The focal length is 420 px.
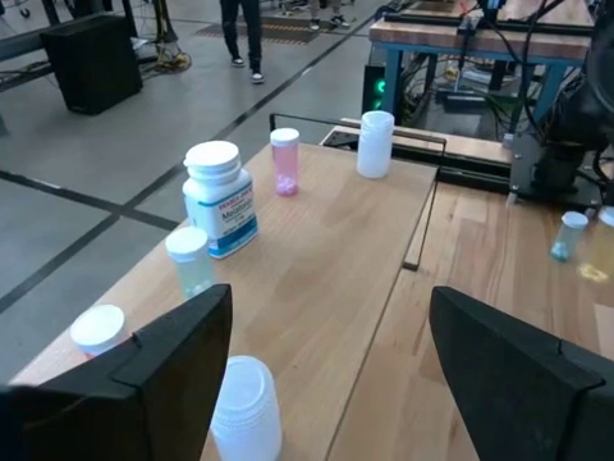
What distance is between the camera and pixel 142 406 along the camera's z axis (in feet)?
0.19

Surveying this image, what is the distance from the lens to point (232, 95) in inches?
129.59

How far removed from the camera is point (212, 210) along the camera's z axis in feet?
1.01

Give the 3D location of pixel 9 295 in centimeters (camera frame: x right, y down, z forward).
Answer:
(-120.3, 26.2, 164.2)

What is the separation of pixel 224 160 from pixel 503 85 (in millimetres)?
2975

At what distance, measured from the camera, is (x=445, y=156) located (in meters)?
0.73

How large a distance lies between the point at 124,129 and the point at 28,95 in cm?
128.6

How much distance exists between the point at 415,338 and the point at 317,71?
3.57m

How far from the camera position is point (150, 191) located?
2219 mm

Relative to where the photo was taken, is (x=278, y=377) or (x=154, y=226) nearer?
(x=278, y=377)

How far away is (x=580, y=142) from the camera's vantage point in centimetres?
58.2

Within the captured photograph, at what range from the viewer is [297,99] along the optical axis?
10.394ft

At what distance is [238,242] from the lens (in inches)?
13.54

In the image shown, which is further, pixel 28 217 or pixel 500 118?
pixel 500 118

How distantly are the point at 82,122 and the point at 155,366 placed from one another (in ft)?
11.14

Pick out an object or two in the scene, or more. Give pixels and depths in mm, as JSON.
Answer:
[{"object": "pink bottle", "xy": [284, 159], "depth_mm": 390}, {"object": "blue label", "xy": [220, 197], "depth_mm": 309}, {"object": "small white bottle", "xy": [244, 409], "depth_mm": 178}]

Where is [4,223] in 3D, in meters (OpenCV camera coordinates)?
(-1.507, -0.035, 2.026)

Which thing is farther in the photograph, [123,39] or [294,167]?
[123,39]
